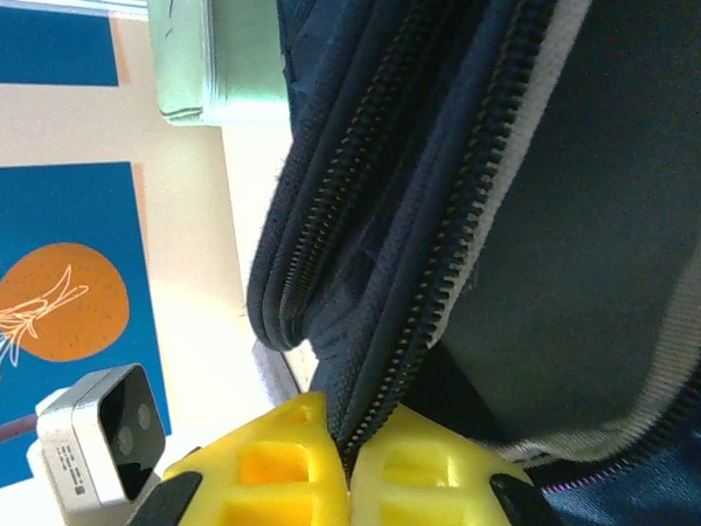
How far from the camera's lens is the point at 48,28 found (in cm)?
60.1

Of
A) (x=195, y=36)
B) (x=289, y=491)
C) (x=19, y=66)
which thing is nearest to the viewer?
(x=289, y=491)

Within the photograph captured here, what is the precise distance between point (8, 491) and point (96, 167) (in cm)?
43.3

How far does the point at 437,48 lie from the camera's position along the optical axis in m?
0.070

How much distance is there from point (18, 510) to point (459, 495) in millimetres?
729

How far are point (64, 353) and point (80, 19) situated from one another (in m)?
0.463

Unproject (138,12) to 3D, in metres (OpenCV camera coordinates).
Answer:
(-0.306, -0.362, 0.644)

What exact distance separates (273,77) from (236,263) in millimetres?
367

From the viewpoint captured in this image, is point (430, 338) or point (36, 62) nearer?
point (430, 338)

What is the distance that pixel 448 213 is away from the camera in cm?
6.4

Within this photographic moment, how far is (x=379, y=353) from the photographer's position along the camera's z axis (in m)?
0.067

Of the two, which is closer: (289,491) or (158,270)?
(289,491)

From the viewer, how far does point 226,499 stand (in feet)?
0.193

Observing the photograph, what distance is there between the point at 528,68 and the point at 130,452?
184 mm

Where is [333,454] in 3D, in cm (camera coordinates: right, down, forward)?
(-0.3, 2.9, 6.9)

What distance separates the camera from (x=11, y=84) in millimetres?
582

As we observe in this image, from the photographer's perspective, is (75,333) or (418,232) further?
(75,333)

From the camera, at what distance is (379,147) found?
76 mm

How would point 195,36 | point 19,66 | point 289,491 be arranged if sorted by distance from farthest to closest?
point 19,66, point 195,36, point 289,491

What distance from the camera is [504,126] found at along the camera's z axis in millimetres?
62

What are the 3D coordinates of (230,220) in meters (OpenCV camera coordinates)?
(-0.190, -0.068, 0.723)

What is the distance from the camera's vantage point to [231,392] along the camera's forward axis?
730 mm
